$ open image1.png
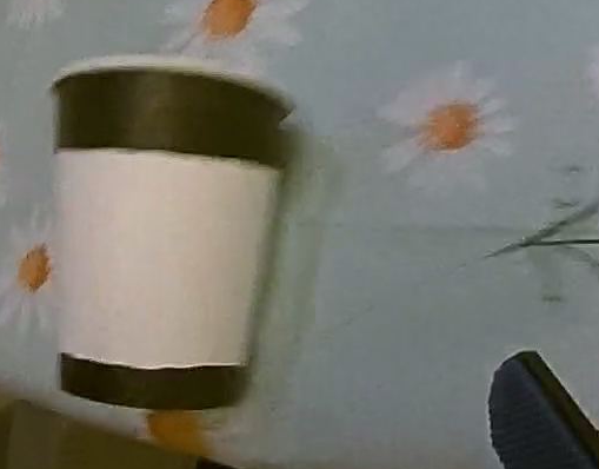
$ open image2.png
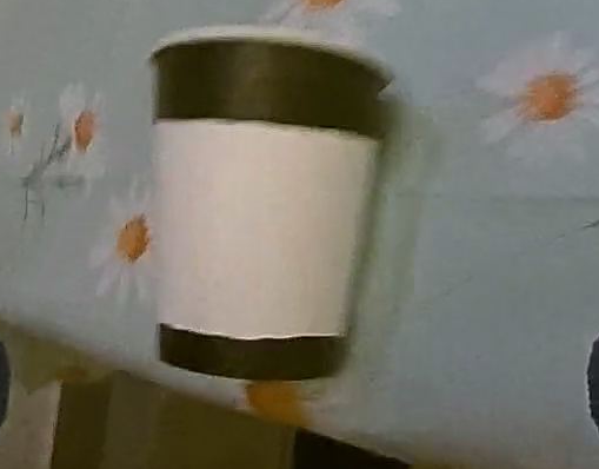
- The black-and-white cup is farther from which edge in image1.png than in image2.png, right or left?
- right
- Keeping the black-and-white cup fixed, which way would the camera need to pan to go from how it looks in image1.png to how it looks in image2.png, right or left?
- left
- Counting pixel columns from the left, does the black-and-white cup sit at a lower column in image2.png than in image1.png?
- no
